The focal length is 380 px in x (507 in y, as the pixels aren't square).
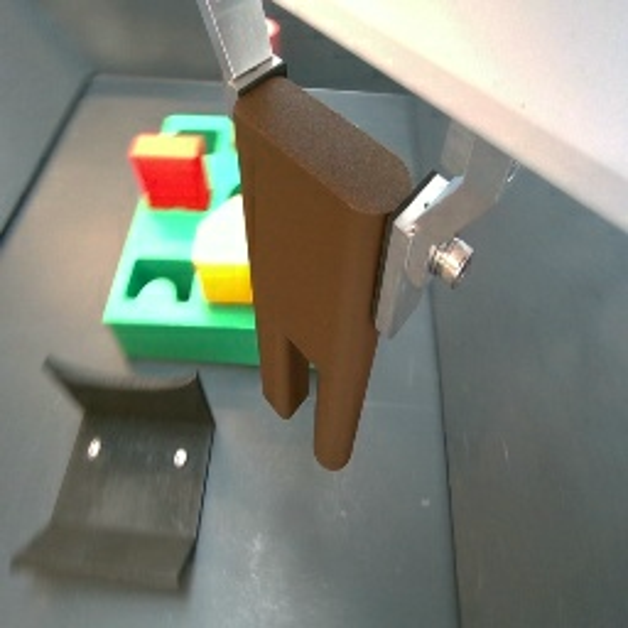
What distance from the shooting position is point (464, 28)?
66 millimetres

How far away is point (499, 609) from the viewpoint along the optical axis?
0.859 feet

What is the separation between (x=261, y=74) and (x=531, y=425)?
0.886ft

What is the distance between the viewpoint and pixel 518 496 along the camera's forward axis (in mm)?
276

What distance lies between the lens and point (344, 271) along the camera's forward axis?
123mm

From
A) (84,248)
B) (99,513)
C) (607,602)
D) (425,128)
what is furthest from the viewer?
(425,128)

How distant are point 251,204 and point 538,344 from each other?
0.862 feet

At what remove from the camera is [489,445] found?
306 mm

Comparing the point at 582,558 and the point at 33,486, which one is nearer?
the point at 582,558

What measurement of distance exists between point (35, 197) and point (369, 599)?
20.06 inches

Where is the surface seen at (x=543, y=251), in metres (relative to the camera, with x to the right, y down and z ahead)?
(0.203, -0.040, 0.325)

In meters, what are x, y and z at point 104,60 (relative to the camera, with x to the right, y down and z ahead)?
(-0.306, -0.288, 0.573)

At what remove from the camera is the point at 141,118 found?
0.55m

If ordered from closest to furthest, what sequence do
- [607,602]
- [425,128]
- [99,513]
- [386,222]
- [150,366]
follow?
[386,222], [607,602], [99,513], [150,366], [425,128]

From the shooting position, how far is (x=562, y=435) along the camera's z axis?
0.27m

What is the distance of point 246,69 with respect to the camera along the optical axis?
0.444 ft

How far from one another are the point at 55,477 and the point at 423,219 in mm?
358

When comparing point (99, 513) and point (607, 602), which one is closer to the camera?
point (607, 602)

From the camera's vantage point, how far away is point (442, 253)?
4.16 inches

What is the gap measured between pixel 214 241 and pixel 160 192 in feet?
0.38

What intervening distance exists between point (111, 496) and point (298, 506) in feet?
0.51

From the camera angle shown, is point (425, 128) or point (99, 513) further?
point (425, 128)

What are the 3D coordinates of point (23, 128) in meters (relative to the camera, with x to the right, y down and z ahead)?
(-0.368, -0.181, 0.492)
